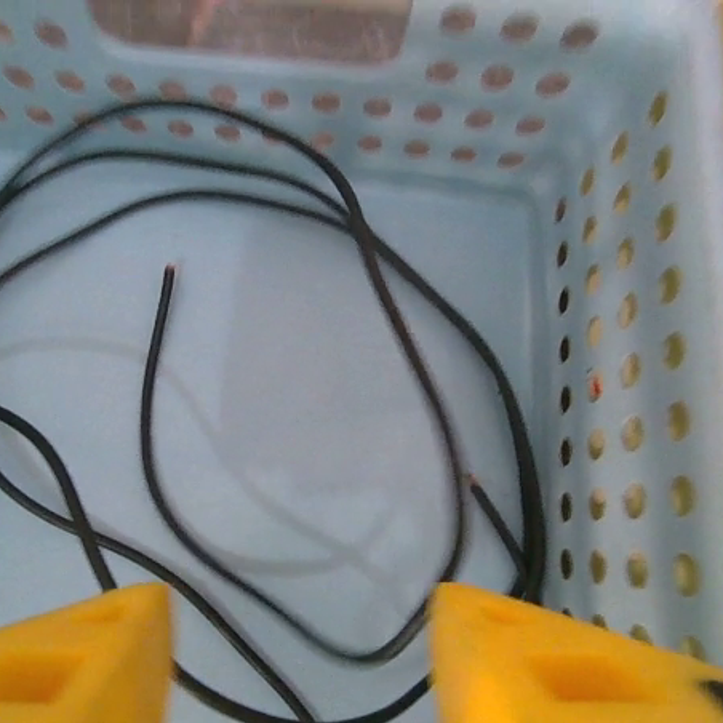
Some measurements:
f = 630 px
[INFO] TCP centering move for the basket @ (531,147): right: 7 centimeters, then up: 5 centimeters
